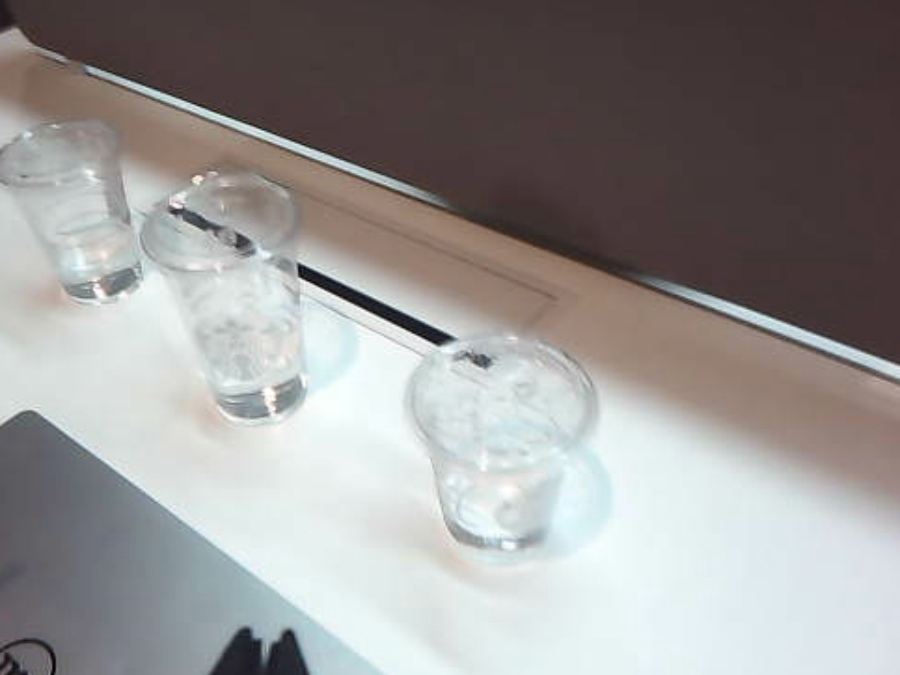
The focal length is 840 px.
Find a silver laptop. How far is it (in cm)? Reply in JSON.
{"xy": [51, 623], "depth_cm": 45.3}
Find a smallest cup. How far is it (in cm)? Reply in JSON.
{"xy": [502, 405], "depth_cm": 42.3}
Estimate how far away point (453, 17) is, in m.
0.597
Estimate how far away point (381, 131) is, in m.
0.723
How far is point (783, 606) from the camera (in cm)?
44.3
